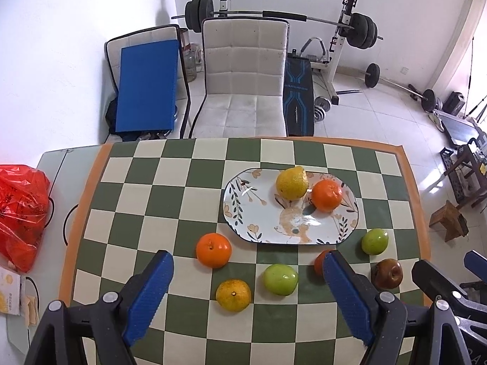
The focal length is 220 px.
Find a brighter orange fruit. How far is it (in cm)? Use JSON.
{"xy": [213, 248], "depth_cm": 34.7}
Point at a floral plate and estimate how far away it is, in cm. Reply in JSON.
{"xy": [256, 213], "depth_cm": 41.8}
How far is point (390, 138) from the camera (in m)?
1.516
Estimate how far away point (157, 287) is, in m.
0.079
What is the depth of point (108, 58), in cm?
77.5
